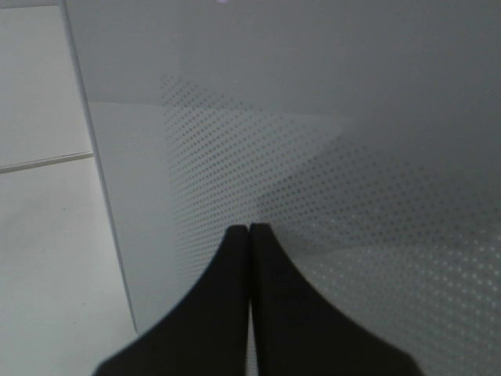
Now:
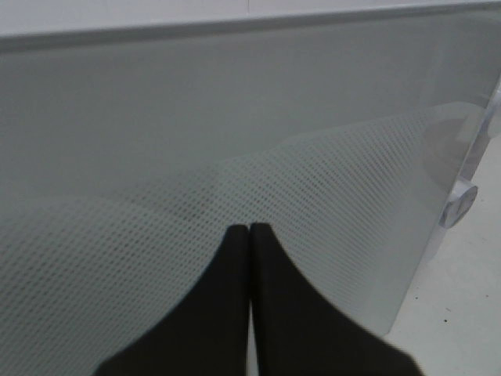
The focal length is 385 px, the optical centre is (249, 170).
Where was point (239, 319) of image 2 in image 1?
on the gripper
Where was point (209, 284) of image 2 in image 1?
on the gripper
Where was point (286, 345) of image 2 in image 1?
on the gripper
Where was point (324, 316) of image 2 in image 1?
on the gripper
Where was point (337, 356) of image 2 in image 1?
on the gripper
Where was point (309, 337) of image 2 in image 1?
on the gripper
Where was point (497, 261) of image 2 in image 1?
out of view
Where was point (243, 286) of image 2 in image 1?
on the gripper
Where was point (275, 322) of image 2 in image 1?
on the gripper
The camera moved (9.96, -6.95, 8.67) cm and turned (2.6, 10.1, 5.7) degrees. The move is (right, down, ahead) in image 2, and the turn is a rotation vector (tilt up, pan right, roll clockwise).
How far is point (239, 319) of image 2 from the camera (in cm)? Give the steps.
In image 1: it moves with the camera, so can't triangulate
Depth by eye ≈ 7.0 cm
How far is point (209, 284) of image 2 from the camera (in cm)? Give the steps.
In image 1: it moves with the camera, so can't triangulate
Depth by eye ≈ 8.4 cm
